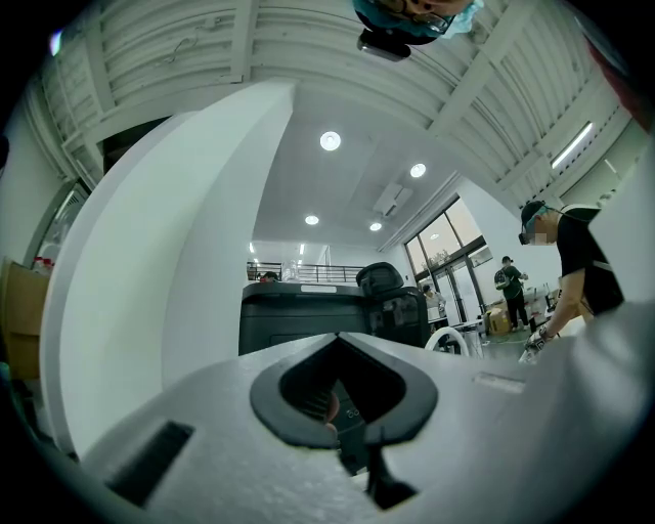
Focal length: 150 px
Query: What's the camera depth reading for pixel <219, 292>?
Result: Approx. 0.21m
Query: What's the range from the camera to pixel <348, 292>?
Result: Approx. 0.58m
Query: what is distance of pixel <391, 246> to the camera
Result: Approx. 7.03m
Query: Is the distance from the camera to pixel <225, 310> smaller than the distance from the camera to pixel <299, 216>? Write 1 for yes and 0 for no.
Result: 1
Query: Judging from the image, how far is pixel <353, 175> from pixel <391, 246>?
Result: Approx. 3.88m
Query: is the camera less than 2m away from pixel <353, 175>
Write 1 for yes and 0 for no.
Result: 0
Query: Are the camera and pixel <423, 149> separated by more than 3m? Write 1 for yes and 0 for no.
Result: 1
